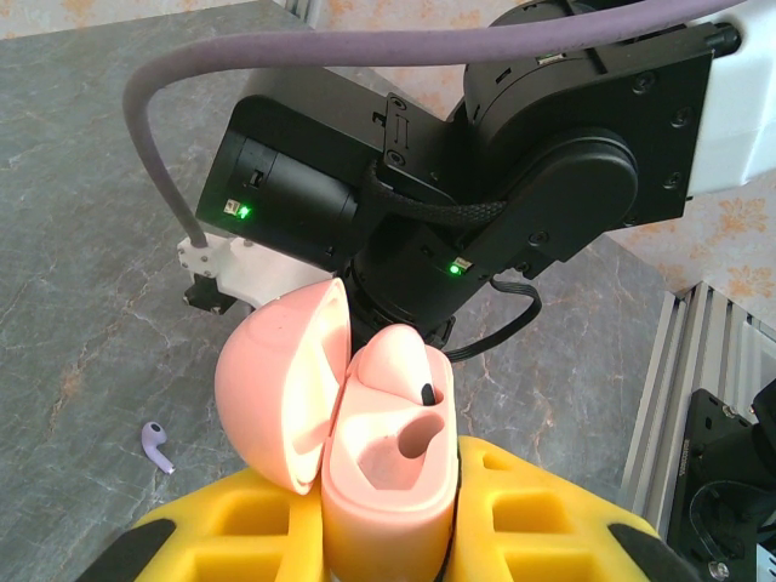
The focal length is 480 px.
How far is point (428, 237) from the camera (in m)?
0.184
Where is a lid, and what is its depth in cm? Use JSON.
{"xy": [273, 388], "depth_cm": 6.3}
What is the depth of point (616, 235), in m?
0.680
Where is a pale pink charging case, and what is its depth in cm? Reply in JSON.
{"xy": [388, 486], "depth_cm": 7.2}
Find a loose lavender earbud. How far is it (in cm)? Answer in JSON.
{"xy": [154, 444], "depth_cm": 28.4}
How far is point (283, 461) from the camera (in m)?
0.062
